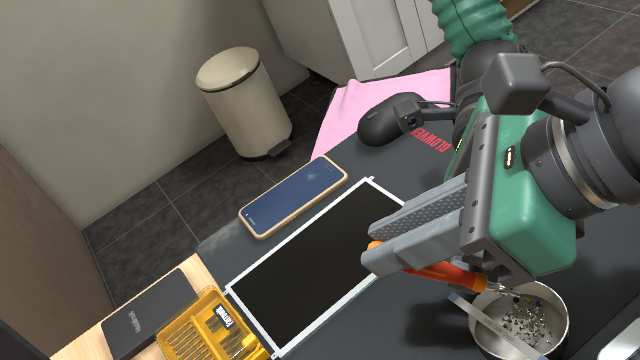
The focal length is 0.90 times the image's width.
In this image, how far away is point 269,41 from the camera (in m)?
2.391

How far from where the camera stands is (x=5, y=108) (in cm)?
198.2

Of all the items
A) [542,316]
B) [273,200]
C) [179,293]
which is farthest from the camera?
[273,200]

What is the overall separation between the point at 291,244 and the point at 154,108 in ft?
5.488

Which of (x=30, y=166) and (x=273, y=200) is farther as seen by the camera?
(x=30, y=166)

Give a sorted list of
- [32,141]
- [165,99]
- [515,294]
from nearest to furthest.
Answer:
1. [515,294]
2. [32,141]
3. [165,99]

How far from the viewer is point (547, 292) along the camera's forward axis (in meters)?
0.556

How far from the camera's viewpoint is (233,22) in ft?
7.465

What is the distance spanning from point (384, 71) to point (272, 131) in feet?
1.545

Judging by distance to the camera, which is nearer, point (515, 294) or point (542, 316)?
point (515, 294)

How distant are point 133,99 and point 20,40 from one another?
42.8cm

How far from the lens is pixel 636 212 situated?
60.5 cm

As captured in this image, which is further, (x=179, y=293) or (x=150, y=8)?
(x=150, y=8)

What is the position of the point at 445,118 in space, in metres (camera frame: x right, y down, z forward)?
(0.126, -0.062, 0.584)

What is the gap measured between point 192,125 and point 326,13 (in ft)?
2.664

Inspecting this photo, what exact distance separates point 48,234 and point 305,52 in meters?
1.115

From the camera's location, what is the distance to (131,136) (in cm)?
225.7

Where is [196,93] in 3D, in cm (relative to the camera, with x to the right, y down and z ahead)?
(-49.4, -34.6, 232.1)

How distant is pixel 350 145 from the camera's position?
2.804 feet

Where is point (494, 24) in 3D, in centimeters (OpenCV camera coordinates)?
(17.9, -15.9, 59.5)

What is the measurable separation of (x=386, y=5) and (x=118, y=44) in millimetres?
963

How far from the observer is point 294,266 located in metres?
0.711

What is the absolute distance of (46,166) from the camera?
84.13 inches
